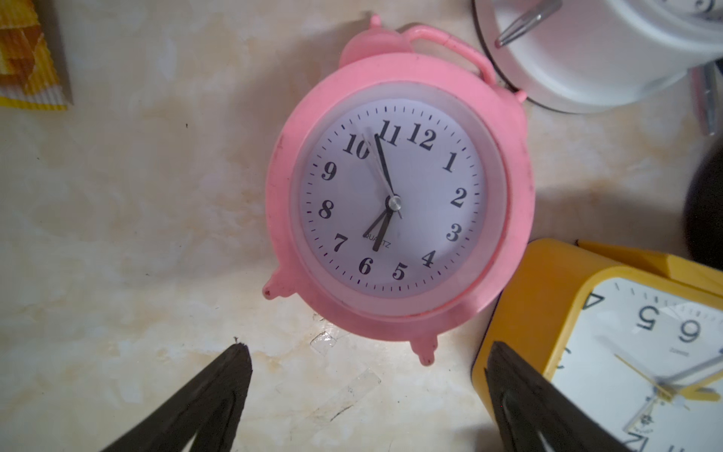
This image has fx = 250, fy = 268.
Along the viewing direction, how far away is the spot at [475, 37], in inches?
4.8 inches.
Is the spot at [472, 217] further away from the camera than the spot at [651, 103]?
No.
does the spot at [314, 41] exceed 10 inches in distance from the camera
No.
Please report the distance between the lens and the spot at [235, 64]. I need it in inches.
4.8 inches.
does the spot at [148, 307] sit closer to the lens than the spot at [304, 187] does
No.
